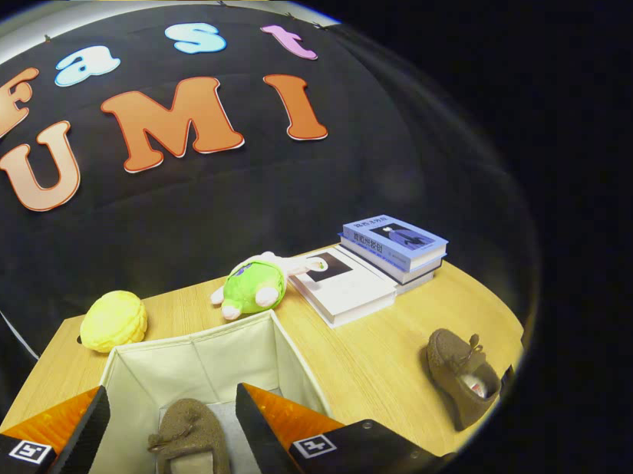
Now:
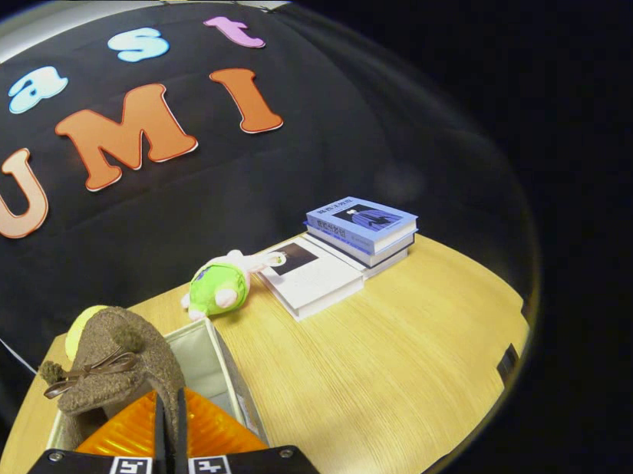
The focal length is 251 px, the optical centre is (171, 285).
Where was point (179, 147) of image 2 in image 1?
[226, 142]
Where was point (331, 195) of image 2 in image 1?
[364, 211]
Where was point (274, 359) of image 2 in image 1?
[309, 363]
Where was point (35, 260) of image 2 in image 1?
[54, 237]
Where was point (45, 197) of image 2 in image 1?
[78, 172]
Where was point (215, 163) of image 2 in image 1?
[258, 163]
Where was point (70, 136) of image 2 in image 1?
[116, 114]
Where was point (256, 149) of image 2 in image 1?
[299, 156]
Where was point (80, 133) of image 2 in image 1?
[126, 112]
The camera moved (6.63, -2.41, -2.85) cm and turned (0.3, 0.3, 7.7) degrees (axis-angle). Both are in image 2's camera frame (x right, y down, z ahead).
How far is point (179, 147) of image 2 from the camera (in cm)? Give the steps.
Match in image 1: (226, 142)
Lens distortion: too large to triangulate
Depth by eye ≈ 62.6 cm
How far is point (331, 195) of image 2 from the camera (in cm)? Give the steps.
Match in image 1: (364, 211)
Lens distortion: too large to triangulate
Depth by eye ≈ 69.4 cm
